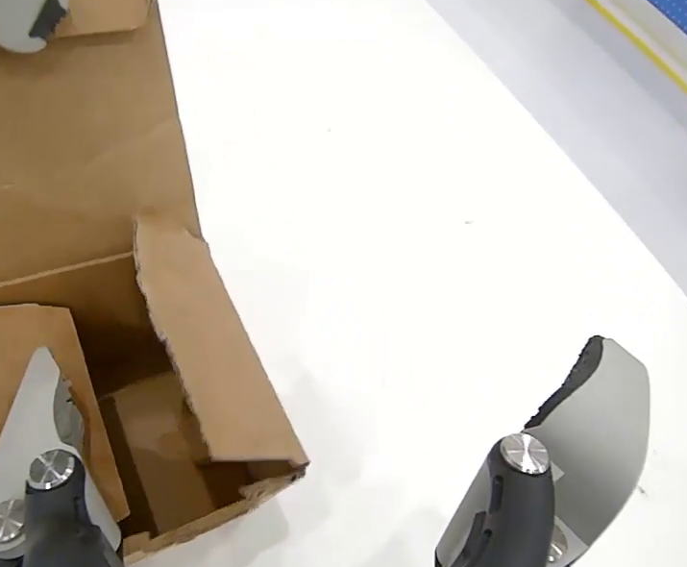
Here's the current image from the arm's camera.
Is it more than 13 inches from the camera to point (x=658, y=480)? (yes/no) No
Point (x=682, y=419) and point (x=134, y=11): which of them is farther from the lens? point (x=682, y=419)
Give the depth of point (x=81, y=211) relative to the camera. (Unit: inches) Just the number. 5.2
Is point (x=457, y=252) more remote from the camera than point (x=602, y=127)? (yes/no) No
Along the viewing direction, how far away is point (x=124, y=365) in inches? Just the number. 7.4
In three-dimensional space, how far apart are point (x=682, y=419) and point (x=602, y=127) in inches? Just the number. 74.2
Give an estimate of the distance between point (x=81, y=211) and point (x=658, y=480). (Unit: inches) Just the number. 12.1
